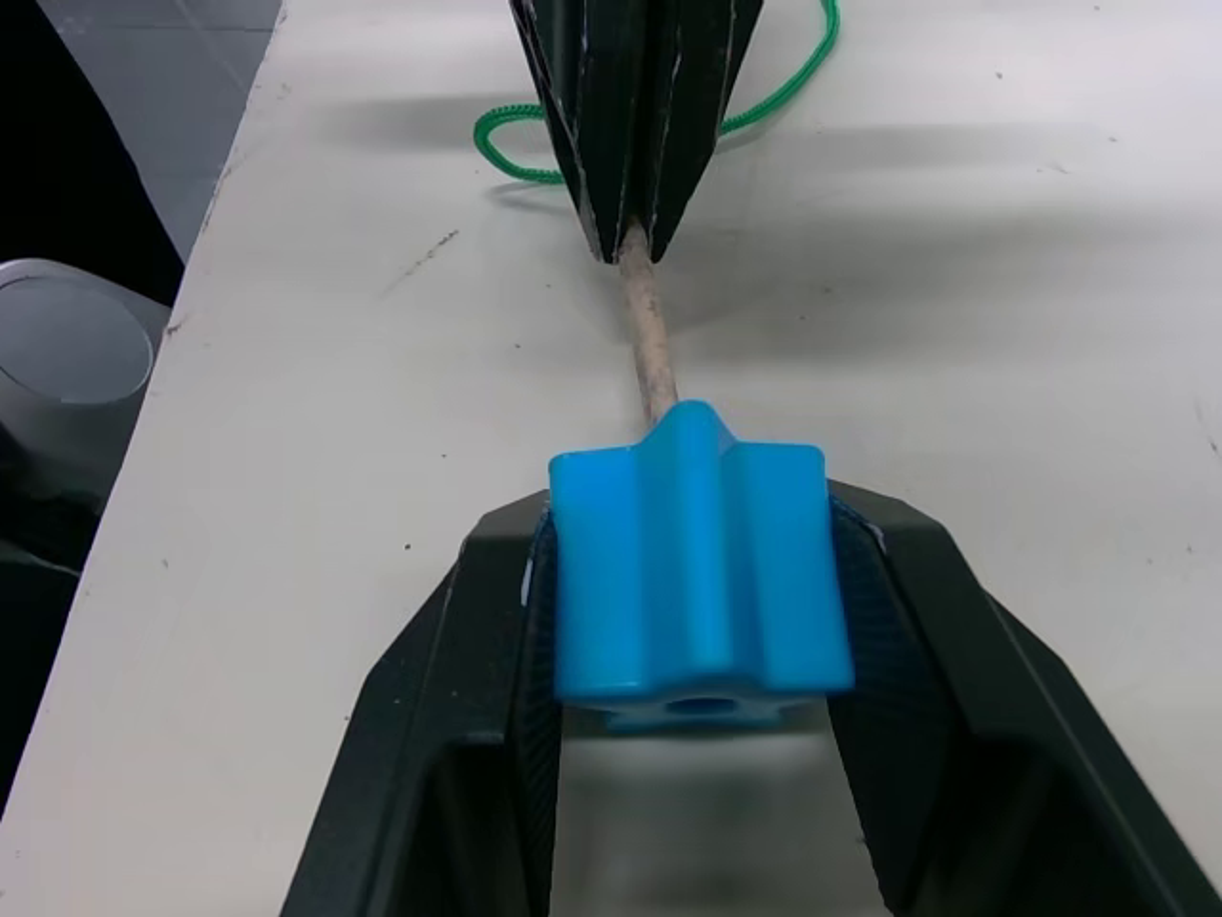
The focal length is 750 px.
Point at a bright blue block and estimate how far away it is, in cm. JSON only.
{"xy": [701, 572], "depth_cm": 7.3}
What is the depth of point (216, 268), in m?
0.134
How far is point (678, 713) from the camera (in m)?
0.082
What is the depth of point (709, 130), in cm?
10.3
